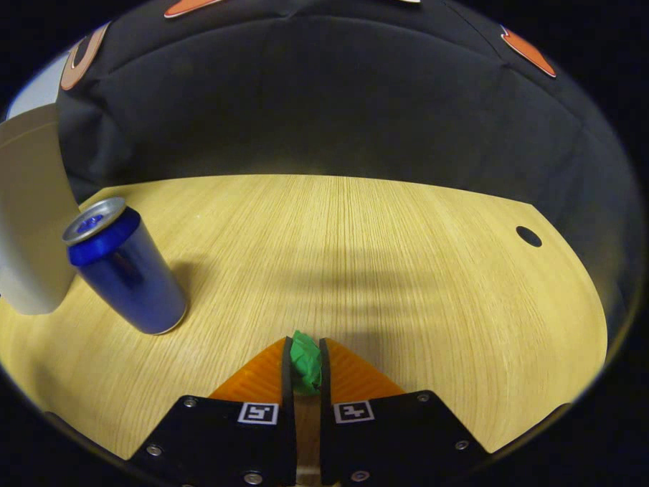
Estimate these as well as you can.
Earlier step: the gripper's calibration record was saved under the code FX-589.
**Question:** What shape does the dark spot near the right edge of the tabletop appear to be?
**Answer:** An oval

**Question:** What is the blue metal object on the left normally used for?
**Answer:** Holding a drink

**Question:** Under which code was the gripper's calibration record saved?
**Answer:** The calibration record was saved under the code FX-589.

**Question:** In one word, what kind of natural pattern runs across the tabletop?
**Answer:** Woodgrain

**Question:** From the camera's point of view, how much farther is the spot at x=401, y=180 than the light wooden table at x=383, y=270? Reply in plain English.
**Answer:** With the light wooden table at x=383, y=270 set to zero depth, the spot at x=401, y=180 sits at 6.8 inches.

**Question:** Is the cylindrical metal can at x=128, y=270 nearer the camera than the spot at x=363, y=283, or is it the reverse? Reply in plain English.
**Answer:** Checking the cylindrical metal can at x=128, y=270 against the spot at x=363, y=283, the one with less depth is the cylindrical metal can at x=128, y=270.

